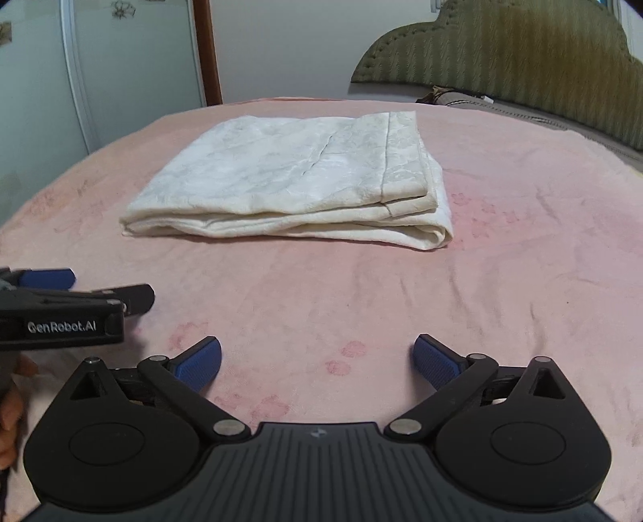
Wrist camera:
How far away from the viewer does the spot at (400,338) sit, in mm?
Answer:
146 mm.
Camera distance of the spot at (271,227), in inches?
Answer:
8.0 in.
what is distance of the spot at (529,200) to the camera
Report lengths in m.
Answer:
0.245 m.
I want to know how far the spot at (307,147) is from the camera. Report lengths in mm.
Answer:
285 mm.
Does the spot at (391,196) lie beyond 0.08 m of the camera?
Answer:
Yes.
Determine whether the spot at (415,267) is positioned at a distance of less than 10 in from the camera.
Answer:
Yes.
